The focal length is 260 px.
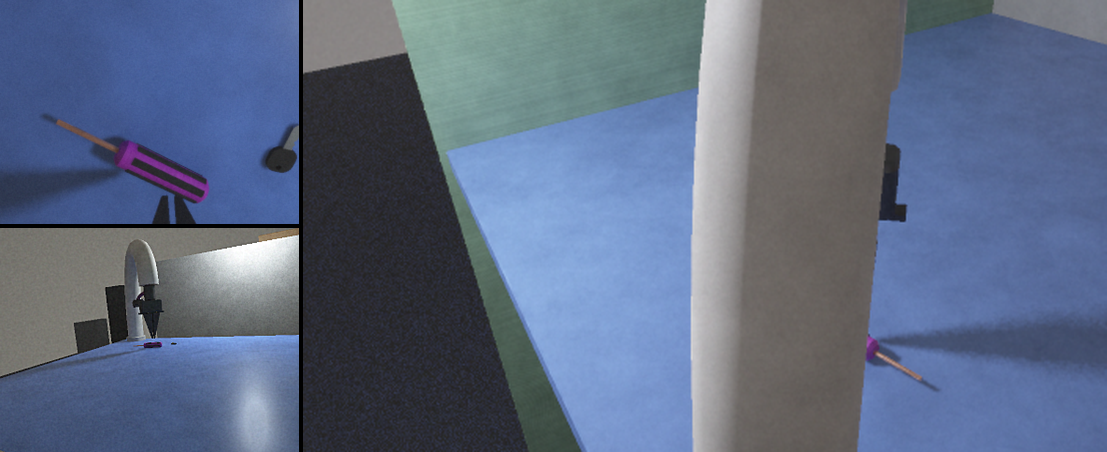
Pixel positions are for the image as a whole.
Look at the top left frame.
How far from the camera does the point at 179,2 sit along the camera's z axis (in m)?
0.14

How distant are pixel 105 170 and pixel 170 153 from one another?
50 millimetres

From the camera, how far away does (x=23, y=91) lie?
0.564 ft

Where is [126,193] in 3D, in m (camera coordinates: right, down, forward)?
(-0.017, 0.063, 0.208)

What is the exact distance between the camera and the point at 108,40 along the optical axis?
0.15 m

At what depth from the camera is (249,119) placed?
176mm

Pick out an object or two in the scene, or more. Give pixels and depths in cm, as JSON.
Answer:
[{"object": "screwdriver", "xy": [153, 167], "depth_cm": 17.3}, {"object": "key", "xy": [284, 152], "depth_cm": 18.3}]

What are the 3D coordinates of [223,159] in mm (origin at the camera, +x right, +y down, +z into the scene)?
(55, 35, 192)

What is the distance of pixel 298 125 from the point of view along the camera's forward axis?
174mm

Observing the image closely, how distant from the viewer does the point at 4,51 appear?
16.0 cm

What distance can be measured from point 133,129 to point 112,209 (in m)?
0.08

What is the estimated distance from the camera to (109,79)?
16.6cm

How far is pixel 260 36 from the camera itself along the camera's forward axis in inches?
5.97
